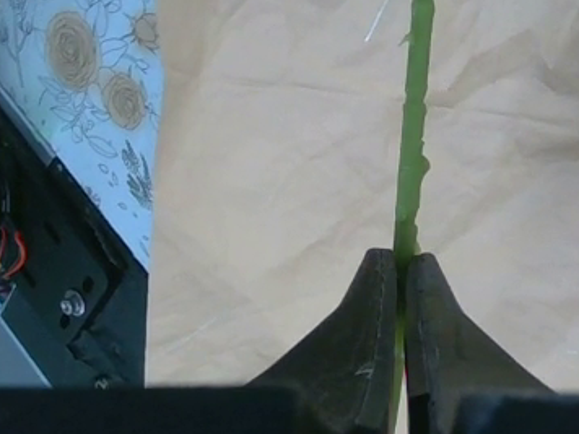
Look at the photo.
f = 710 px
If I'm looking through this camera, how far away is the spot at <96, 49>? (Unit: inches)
13.9 inches

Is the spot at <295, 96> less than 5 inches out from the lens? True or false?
False

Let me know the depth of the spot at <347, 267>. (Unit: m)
0.295 metres

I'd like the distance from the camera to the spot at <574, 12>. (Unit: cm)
20.8 centimetres

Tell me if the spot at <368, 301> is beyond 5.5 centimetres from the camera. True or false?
True

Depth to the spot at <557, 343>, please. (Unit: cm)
24.5 centimetres

